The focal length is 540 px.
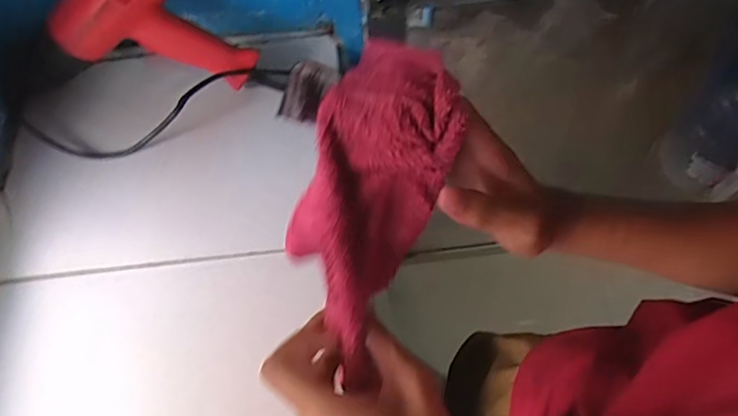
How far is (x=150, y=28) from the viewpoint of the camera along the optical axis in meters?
0.604

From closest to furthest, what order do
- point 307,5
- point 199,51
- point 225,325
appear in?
point 225,325, point 199,51, point 307,5

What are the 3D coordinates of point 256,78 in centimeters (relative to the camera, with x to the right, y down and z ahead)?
(-13.9, -15.9, 66.9)

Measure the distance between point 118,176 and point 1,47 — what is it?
0.194 meters

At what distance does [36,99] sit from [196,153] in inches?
8.62

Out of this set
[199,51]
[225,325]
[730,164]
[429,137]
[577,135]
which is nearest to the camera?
[429,137]

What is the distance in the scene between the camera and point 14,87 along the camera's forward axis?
2.177 feet

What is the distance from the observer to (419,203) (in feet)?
1.016

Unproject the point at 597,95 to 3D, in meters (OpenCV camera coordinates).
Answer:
(0.787, -0.388, 1.873)

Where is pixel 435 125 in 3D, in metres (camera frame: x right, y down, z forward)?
(0.034, -0.043, 0.280)

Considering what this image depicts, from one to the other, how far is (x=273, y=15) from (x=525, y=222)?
524mm

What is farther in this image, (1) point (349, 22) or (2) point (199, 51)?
(1) point (349, 22)

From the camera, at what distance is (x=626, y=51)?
215.9 centimetres

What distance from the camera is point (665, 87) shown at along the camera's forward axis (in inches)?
70.51

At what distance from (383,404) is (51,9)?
2.006 ft

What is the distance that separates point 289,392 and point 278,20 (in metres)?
0.559

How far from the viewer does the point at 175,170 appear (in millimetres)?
667

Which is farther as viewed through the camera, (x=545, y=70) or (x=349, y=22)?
(x=545, y=70)

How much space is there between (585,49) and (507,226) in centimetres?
207.8

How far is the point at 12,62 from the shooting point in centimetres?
64.6

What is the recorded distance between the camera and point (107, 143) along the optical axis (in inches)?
26.29

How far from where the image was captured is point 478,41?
210.2 cm

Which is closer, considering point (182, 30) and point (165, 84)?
point (182, 30)
